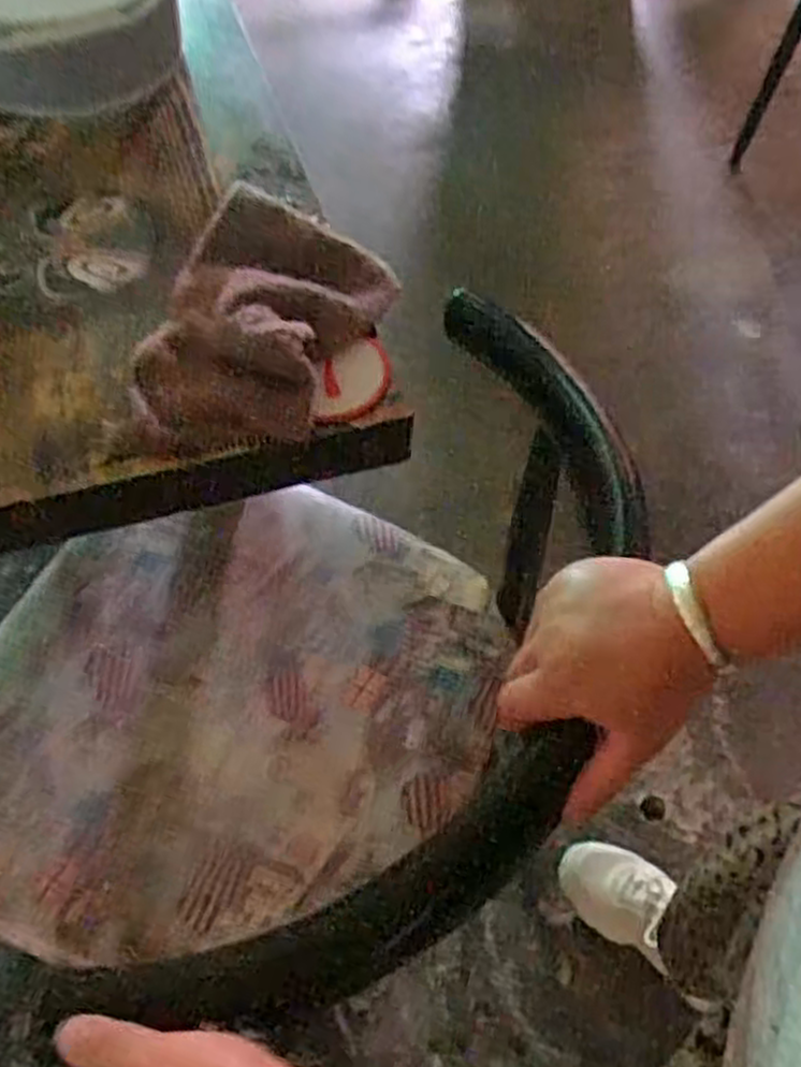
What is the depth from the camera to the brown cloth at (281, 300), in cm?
54.7
